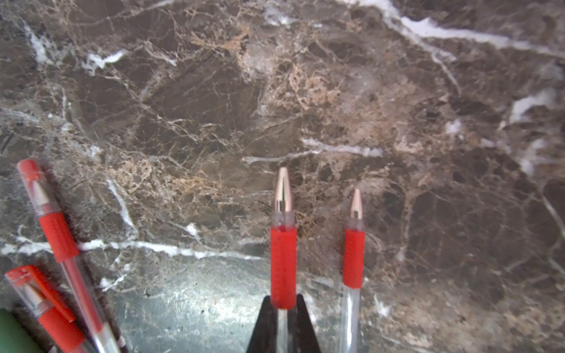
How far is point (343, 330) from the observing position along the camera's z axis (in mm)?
120

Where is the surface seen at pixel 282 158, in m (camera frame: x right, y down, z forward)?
(0.001, -0.011, 0.121)

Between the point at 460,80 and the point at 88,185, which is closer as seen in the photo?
the point at 460,80

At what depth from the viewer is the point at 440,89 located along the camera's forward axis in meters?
0.112

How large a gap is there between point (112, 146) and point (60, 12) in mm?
90

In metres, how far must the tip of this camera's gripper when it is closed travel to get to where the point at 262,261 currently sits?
0.031

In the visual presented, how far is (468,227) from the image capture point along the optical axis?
0.113 metres

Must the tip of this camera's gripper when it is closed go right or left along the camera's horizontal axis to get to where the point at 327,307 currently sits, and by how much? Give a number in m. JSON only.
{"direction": "right", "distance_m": 0.028}

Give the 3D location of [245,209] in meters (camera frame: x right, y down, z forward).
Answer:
(-0.022, 0.019, 0.124)

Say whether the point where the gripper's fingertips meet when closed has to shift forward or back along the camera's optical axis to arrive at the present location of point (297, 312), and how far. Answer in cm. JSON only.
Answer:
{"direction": "back", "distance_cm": 2.2}

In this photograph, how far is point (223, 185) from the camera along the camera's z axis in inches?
4.90

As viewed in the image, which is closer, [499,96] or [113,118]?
[499,96]

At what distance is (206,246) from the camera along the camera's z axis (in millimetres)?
126

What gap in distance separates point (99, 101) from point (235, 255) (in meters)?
0.130

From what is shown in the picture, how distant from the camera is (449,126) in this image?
0.112 metres

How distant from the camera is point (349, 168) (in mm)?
117

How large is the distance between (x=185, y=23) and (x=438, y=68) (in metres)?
0.153

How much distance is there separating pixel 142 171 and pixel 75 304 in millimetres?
100

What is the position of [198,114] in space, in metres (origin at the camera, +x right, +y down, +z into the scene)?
(-0.051, -0.037, 0.124)

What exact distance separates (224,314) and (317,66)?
154 mm

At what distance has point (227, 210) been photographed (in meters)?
0.125

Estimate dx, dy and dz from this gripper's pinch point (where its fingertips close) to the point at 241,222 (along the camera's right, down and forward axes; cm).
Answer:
(-2.5, -2.4, 2.9)

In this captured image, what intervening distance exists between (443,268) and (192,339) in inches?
6.32

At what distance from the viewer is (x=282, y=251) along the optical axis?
0.092m
